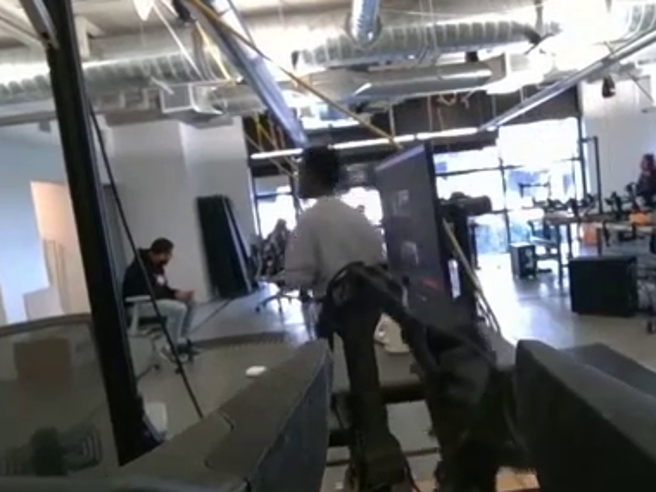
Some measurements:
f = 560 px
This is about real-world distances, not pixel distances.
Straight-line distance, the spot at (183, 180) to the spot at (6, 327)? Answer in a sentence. The spot at (6, 327) lies at a distance from the spot at (183, 180) of about 410.9 centimeters.
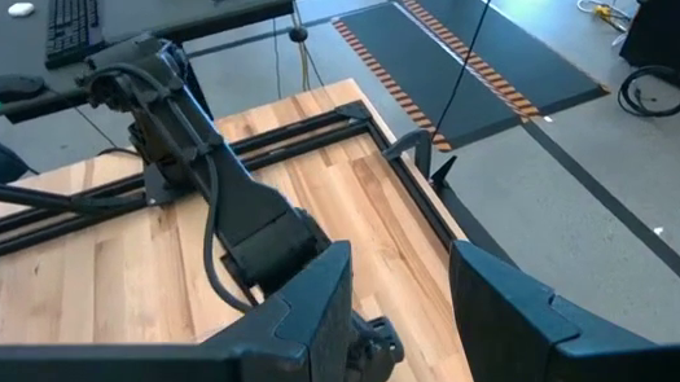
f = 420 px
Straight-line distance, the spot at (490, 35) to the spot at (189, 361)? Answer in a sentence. The spot at (189, 361) lies at a distance from the spot at (490, 35) of about 297.4 centimeters.
